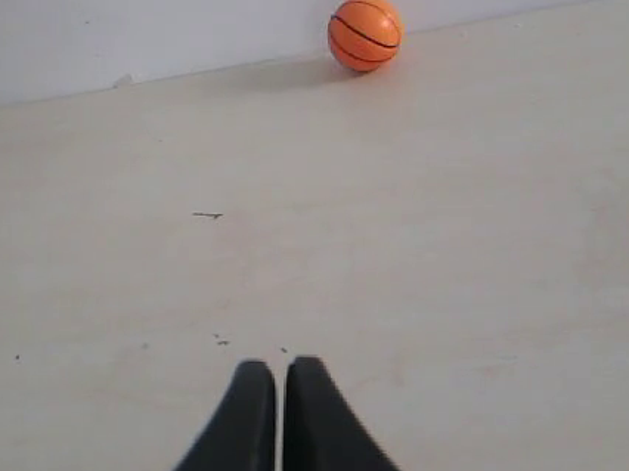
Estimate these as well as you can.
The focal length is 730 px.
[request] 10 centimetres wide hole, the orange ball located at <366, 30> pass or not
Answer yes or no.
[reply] Yes
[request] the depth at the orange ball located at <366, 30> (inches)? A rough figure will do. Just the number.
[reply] 23
